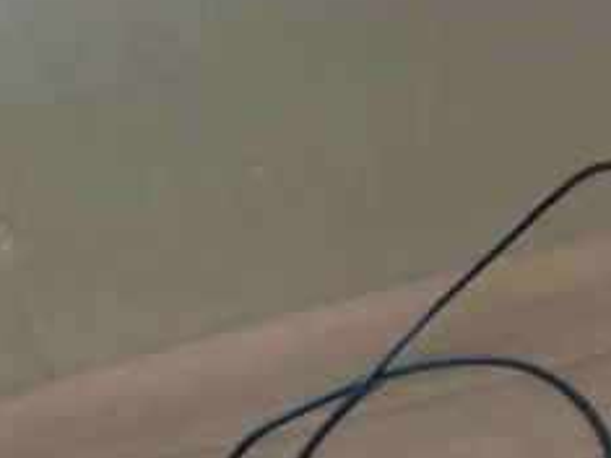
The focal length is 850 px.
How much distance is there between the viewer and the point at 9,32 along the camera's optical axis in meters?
0.567

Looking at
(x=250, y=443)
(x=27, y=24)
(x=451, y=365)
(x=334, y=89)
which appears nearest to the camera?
(x=250, y=443)

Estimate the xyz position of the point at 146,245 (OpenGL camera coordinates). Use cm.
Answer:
(-11.8, -1.3, -62.0)

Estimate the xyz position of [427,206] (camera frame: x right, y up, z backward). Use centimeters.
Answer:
(8.9, 1.5, -64.0)

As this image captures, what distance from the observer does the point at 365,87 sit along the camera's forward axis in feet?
2.001

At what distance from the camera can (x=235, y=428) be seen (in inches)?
19.85

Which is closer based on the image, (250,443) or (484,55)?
(250,443)

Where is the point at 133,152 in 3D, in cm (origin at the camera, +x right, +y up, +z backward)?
(-12.3, 5.4, -60.0)

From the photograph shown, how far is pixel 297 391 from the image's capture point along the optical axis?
530mm

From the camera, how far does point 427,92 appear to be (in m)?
0.616

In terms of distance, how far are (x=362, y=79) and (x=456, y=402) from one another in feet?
0.802

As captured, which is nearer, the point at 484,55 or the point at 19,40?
the point at 19,40

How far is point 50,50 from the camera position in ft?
1.882

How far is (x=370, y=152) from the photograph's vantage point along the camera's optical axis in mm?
623

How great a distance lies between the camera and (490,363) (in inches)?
19.92

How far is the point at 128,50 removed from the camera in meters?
0.581

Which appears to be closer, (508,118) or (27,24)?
(27,24)

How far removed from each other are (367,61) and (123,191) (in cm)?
19.4

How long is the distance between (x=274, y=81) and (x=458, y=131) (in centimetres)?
13.8

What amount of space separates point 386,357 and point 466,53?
8.97 inches

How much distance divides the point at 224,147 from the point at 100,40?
111 millimetres

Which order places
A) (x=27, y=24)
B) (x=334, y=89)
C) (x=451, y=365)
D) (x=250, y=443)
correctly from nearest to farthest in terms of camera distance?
(x=250, y=443), (x=451, y=365), (x=27, y=24), (x=334, y=89)

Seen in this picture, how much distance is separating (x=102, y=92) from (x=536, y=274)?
1.076 ft
